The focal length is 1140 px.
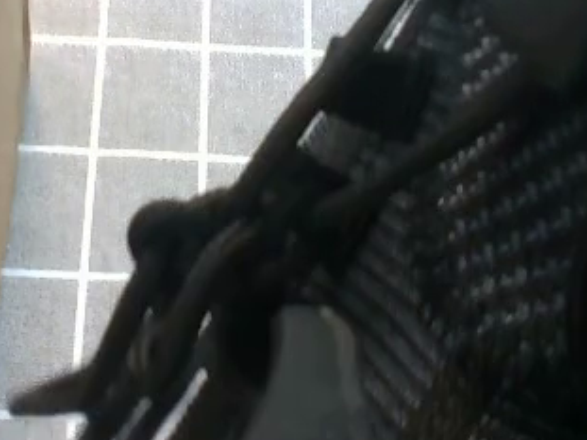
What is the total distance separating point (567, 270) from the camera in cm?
11.7

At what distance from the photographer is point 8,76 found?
346 mm

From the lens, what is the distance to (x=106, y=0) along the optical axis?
430 millimetres

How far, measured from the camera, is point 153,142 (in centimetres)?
40.4

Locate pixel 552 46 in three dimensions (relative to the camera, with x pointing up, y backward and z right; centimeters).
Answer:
(1.7, -11.1, 2.4)

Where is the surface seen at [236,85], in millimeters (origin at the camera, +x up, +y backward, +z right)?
(49, -419, -21)

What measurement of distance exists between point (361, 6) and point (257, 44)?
0.146ft

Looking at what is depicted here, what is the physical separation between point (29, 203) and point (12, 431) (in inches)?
3.13

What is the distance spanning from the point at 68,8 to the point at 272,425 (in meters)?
0.365

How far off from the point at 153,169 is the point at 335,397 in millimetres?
316

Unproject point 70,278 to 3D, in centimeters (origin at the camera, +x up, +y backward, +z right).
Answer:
(-2.0, -37.7, -7.4)

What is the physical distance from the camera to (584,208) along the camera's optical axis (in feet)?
0.379

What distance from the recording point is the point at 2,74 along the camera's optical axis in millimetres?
329

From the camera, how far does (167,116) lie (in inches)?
16.12

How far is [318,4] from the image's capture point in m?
0.440

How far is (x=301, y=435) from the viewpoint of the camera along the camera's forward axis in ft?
0.265
